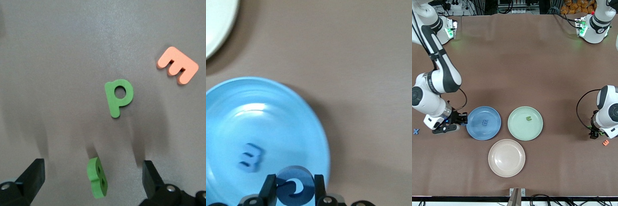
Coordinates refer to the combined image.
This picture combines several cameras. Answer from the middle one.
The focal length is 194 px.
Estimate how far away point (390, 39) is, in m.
0.221
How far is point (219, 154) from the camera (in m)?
0.270
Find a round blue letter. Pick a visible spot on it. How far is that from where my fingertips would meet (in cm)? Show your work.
Where the fingertips would meet: at (295, 184), depth ≈ 16.4 cm
Round blue letter: at (293, 187), depth ≈ 14.3 cm
Ahead = object depth - fingertip depth = 14.3 - 16.4 = -2.1 cm
Right of the fingertips ≈ 0.0 cm
Down from the fingertips ≈ -0.5 cm
Total distance = sqrt(ahead^2 + right^2 + down^2) = sqrt((-2.1)^2 + 0.0^2 + (-0.5)^2) = 2.2 cm
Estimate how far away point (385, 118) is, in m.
0.226
